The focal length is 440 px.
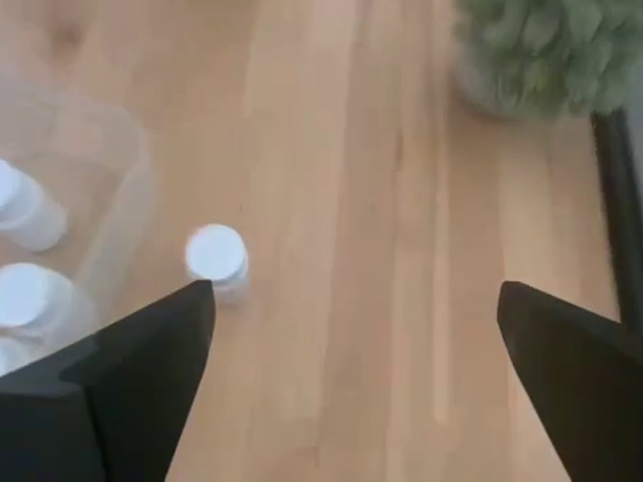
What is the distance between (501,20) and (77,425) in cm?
34.7

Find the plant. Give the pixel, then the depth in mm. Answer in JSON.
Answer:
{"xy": [551, 48], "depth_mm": 290}

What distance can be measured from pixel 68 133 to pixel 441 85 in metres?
0.331

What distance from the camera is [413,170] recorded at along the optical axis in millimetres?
382

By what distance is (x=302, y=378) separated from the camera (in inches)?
12.66

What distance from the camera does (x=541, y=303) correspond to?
0.090 metres

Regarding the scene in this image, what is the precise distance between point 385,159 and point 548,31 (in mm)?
151

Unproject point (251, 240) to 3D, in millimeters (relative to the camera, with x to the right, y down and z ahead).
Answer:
(-57, -1, 350)

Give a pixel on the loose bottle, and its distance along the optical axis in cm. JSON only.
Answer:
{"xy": [216, 255], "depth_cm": 26.2}

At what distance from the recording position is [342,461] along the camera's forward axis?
0.307m

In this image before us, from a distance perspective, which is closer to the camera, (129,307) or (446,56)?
(129,307)

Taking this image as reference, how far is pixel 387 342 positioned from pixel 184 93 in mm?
272

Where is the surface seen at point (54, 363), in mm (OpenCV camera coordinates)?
(-41, 19, 65)

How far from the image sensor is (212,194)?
358 mm

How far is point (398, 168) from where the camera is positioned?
38.2cm

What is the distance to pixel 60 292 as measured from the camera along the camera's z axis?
0.824 ft

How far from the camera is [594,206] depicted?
0.386m

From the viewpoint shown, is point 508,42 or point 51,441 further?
point 508,42

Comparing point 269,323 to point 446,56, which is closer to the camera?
point 269,323
